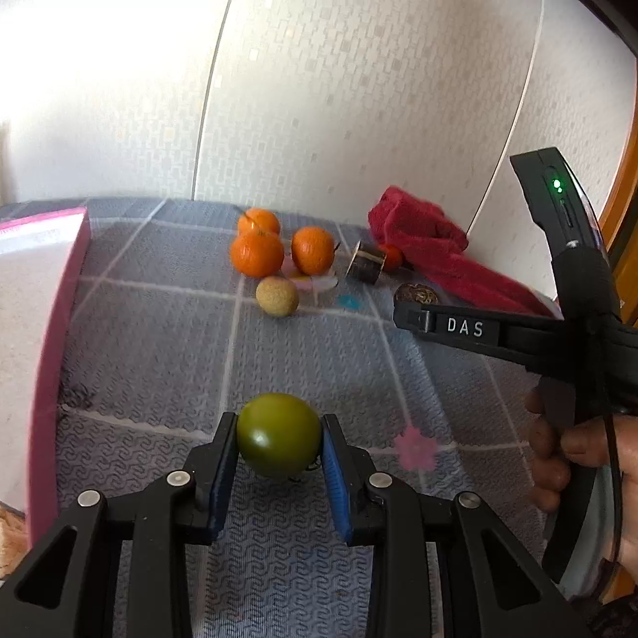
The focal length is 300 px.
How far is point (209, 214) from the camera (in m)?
0.30
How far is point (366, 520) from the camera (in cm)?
6.6
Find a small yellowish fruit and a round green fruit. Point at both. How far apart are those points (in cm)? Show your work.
Small yellowish fruit: pixel (276, 293), depth ~ 18.8 cm
Round green fruit: pixel (279, 430), depth ~ 10.1 cm
Offset in the image plane ~ 6.1 cm
Depth offset = 18.8 - 10.1 = 8.7 cm
Distance = sqrt(offset in the image plane**2 + depth offset**2) = sqrt(6.1**2 + 8.7**2) = 10.6 cm
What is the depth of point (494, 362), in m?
0.22
